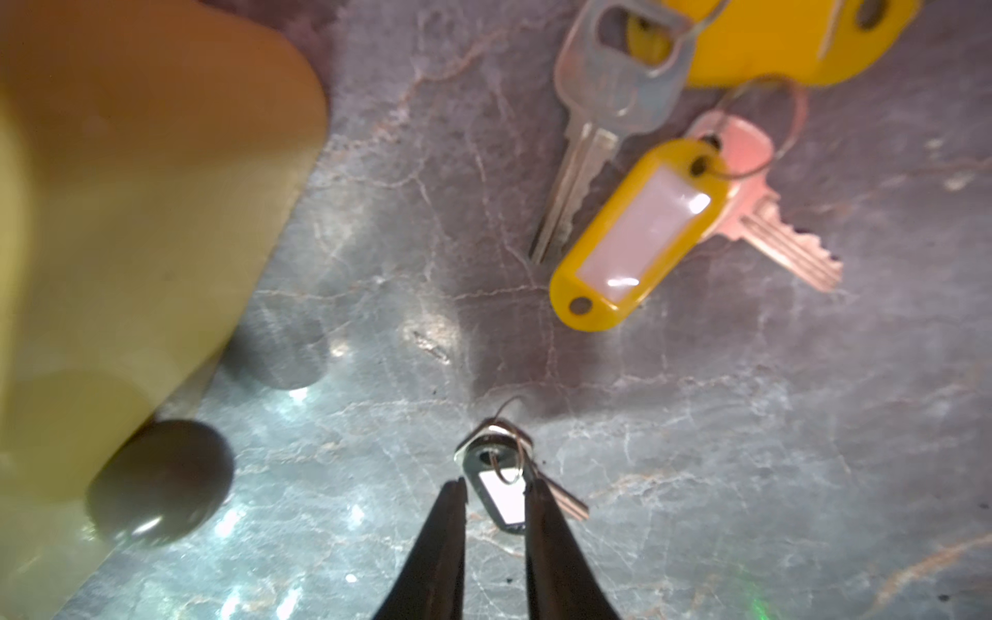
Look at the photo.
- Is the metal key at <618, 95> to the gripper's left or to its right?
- Right.
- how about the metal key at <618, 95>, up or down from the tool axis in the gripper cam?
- Up.
